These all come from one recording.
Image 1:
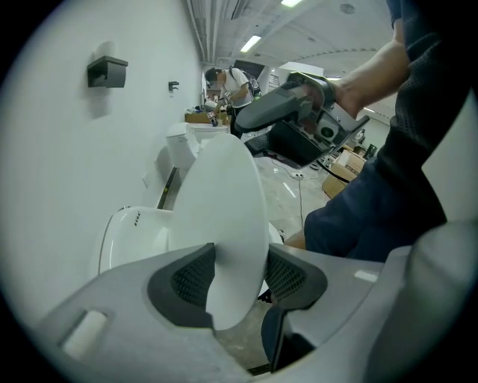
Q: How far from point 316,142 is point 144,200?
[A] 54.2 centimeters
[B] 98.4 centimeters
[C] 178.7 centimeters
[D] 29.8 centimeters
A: B
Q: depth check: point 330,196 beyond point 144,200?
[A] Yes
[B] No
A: A
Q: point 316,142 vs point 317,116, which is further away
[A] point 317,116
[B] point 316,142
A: B
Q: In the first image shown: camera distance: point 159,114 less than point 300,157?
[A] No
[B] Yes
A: A
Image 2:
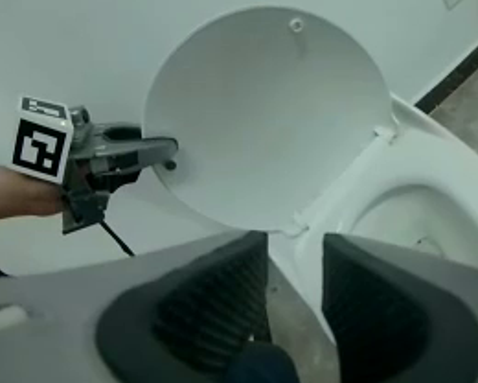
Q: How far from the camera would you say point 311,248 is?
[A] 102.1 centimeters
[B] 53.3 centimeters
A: B
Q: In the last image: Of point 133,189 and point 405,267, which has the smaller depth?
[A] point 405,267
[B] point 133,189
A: A
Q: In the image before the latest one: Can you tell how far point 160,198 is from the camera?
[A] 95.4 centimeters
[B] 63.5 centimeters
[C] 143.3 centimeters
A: A
